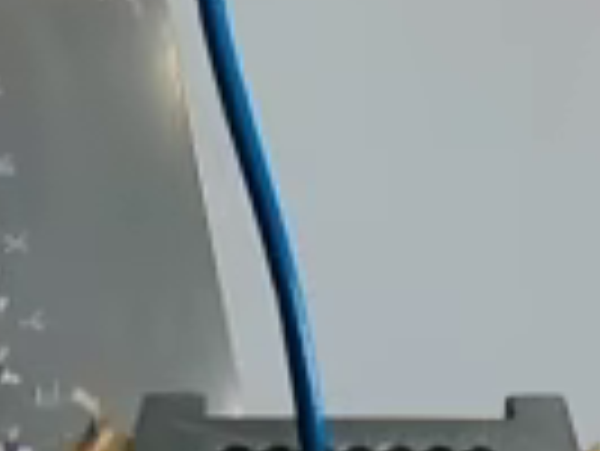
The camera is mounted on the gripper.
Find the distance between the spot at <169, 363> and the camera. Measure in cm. approximately 35 centimeters
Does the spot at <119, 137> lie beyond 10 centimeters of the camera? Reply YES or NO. YES
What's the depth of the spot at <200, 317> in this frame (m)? approximately 0.35 meters
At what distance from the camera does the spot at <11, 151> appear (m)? approximately 0.35 meters
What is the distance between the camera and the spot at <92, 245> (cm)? approximately 35 centimeters
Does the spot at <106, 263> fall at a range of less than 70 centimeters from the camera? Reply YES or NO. YES
